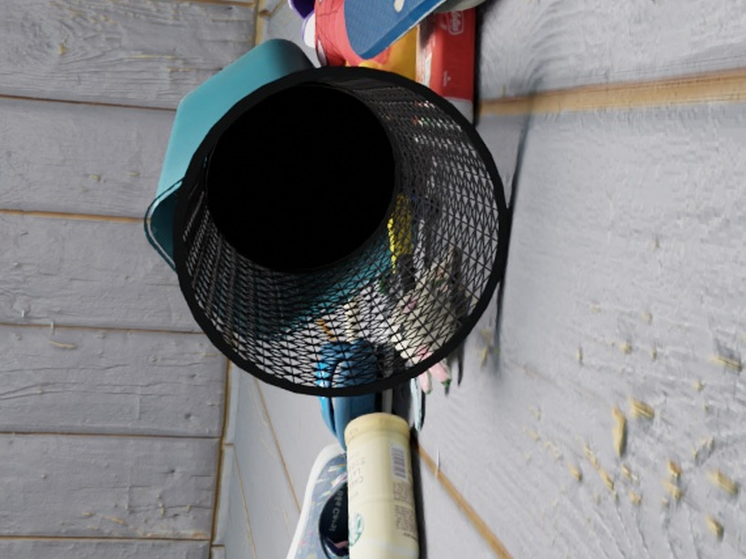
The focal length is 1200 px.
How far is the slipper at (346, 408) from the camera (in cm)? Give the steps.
Edges: (333, 342), (342, 446)
Physical size parallel to the image plane ≈ 9.9 cm
Size in the image = sqrt((342 - 333)^2 + (446 - 342)^2) = 104 px
Depth = focal length * physical size / size in the image = 1200 * 9.9 / 104 = 114.2 cm
